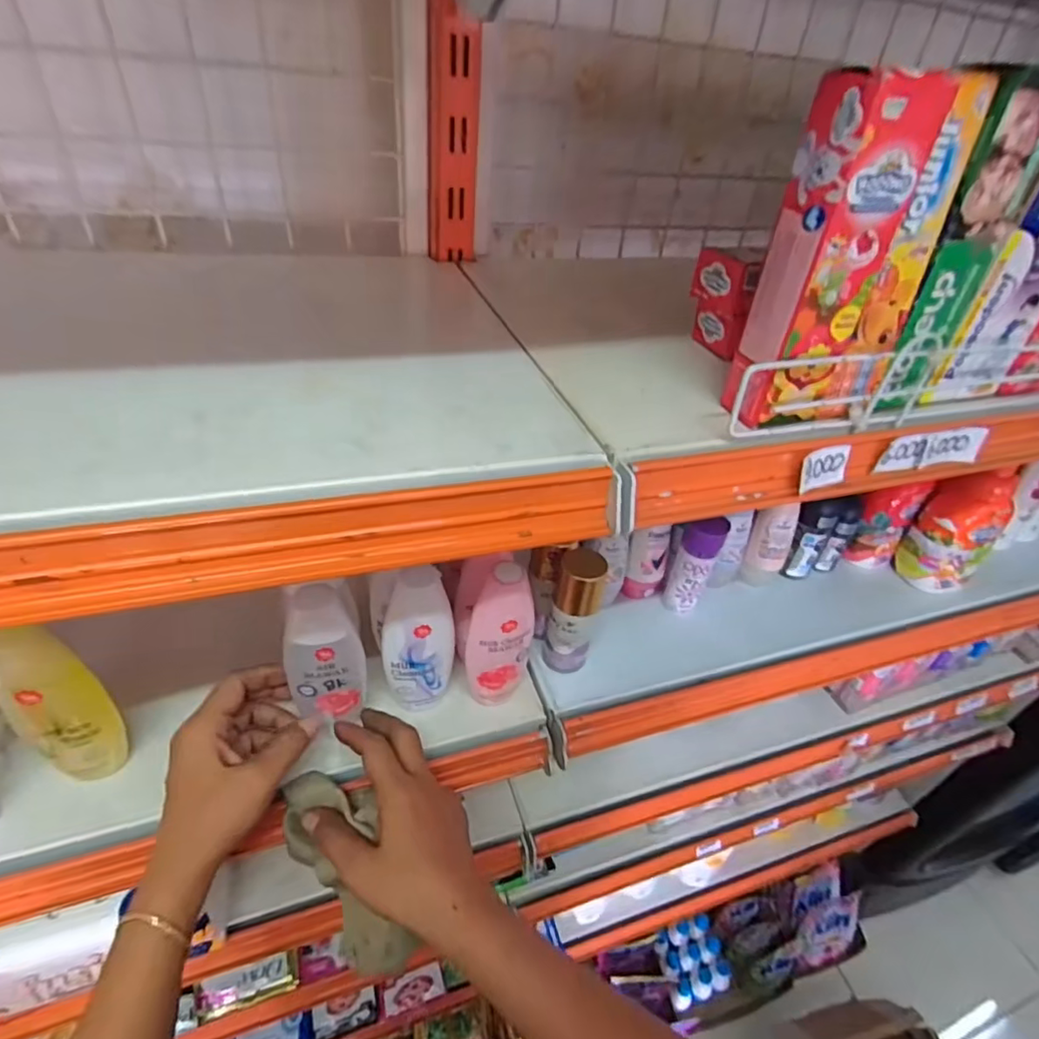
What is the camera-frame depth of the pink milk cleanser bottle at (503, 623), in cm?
42.3
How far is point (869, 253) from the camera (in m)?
0.274
